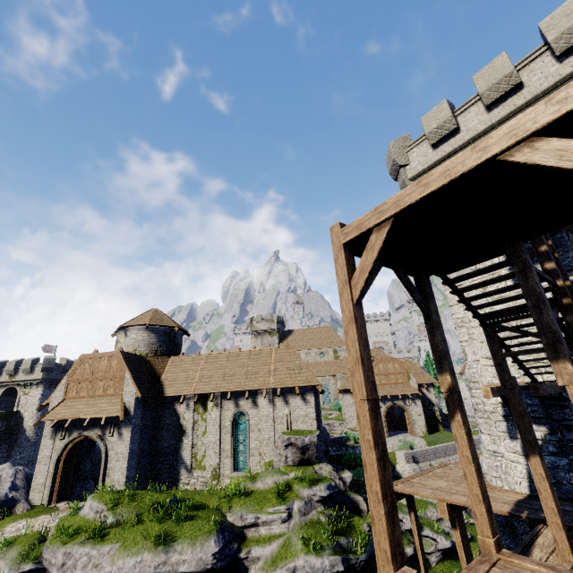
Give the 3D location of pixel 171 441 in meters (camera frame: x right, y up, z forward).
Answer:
(-8.34, -11.27, 20.78)

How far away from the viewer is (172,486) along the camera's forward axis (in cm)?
1953

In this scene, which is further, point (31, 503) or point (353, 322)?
point (31, 503)

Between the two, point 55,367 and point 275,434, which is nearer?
point 275,434

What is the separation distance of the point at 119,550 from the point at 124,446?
8089mm

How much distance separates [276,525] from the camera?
42.7 feet

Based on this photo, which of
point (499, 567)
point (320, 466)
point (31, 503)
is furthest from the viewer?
point (31, 503)

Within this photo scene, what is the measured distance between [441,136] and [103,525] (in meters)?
23.5

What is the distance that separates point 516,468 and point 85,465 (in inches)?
1033

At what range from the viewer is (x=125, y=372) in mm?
19984

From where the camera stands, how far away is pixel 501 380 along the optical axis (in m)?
7.41

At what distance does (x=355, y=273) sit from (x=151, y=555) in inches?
531

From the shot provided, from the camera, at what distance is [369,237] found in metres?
5.28

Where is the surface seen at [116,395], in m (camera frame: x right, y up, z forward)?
(-11.52, -7.39, 19.45)

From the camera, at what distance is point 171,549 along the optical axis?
11.1 m

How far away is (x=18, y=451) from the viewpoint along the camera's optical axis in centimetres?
3612

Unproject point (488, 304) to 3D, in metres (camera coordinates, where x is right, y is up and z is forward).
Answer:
(5.20, -0.47, 7.38)

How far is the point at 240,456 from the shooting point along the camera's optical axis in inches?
792

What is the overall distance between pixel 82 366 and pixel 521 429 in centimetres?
2466

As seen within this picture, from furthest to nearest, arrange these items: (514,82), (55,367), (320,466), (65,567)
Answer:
(55,367)
(320,466)
(514,82)
(65,567)

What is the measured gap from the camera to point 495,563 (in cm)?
496

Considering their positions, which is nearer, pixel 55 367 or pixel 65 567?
pixel 65 567

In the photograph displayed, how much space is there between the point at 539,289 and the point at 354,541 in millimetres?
14365
